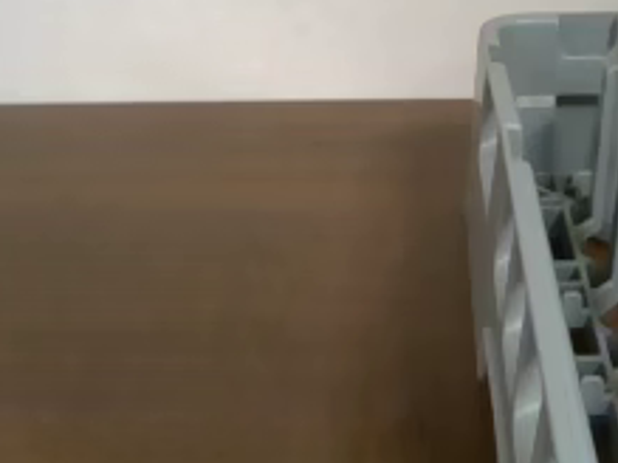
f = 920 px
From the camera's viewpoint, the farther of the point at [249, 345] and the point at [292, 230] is the point at [292, 230].
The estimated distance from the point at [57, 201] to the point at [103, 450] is 20.9 cm.
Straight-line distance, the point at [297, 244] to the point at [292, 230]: 1.4 cm.
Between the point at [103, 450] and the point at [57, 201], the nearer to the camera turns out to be the point at [103, 450].
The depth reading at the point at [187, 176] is 54.7 cm.
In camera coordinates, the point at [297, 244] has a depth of 47.3 cm.
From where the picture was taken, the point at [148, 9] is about 61.0 cm away.
